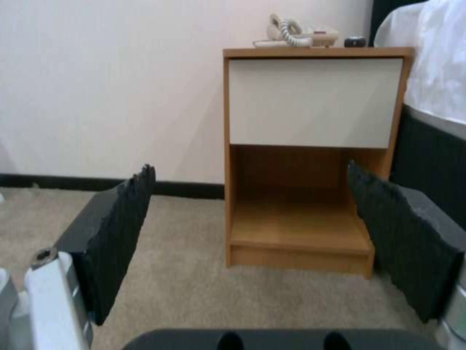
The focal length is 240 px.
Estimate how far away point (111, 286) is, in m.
0.079
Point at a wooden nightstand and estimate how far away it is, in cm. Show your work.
Location: (308, 111)
Edges: (224, 162), (391, 162)
Size in pixels = 391 − 224 = 167 px
Actual size ≈ 38.3 cm
Depth = focal length × actual size / size in pixels = 240 × 38.3 / 167 = 55.0 cm
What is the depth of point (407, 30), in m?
0.497
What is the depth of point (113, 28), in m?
0.815
